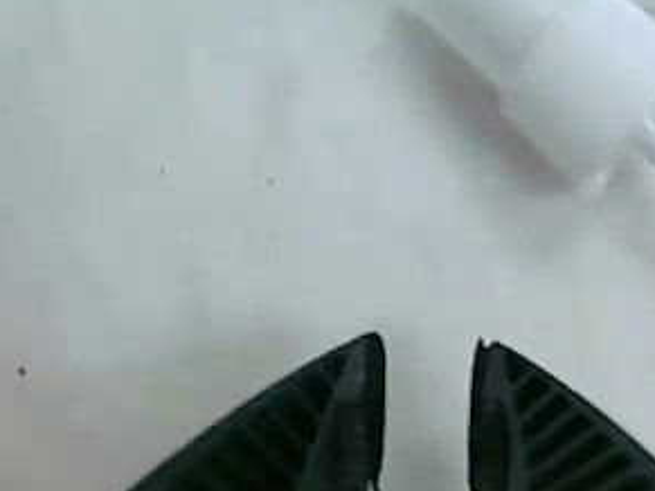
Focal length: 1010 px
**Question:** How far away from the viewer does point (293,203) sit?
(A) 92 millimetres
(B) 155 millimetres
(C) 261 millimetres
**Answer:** B

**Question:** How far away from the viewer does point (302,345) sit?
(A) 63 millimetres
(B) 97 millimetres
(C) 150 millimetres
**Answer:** C

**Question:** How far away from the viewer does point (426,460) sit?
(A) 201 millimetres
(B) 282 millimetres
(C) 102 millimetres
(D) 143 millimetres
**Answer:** D

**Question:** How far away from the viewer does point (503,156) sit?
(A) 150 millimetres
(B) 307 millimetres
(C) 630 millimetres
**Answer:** A

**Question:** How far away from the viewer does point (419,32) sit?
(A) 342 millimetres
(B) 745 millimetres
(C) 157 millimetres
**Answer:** C

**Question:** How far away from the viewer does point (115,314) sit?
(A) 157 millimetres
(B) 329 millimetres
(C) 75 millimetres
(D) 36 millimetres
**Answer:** A

